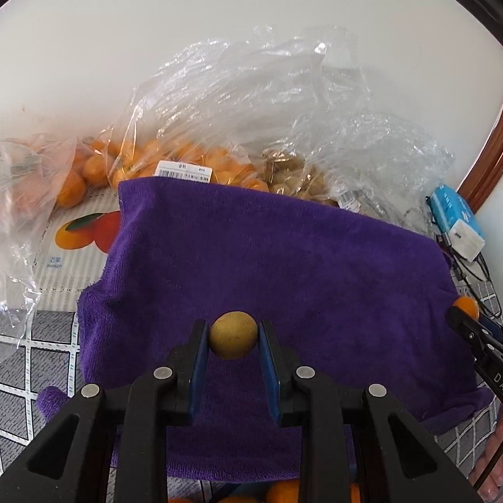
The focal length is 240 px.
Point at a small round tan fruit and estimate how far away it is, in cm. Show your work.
Pixel: (232, 333)
Edges: (209, 335), (257, 335)
Span in the image = 257 - 209 = 48 px
Physical span ≈ 2.3 cm
Distance from the camera = focal length · physical span / span in the image = 240 · 2.3 / 48 = 11.5 cm
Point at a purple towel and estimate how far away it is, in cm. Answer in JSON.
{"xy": [275, 260], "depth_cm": 20.2}
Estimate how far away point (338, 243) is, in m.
0.221
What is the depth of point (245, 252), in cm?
20.0
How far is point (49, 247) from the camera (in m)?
0.179
